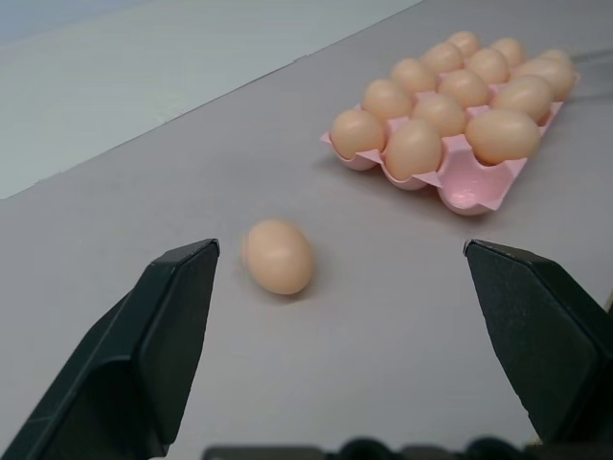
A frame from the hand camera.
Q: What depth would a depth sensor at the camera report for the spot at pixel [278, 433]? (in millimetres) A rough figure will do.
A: 168 mm
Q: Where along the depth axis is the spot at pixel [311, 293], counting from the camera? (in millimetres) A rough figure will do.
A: 219 mm
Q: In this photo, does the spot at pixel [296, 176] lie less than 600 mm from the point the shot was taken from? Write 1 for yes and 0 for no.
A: 1
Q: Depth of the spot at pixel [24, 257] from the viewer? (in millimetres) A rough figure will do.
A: 251 mm
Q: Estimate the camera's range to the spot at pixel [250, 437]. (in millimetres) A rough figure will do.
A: 167 mm
